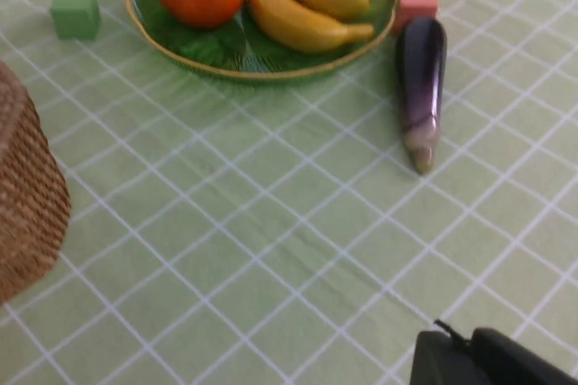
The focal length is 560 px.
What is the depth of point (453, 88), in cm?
48.7
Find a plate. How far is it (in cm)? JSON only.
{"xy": [233, 53], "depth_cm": 48.6}
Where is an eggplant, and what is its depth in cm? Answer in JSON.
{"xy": [423, 36], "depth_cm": 45.6}
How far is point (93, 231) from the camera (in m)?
0.412
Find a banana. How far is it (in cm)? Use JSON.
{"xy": [301, 28], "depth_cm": 45.7}
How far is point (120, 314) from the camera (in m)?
0.373
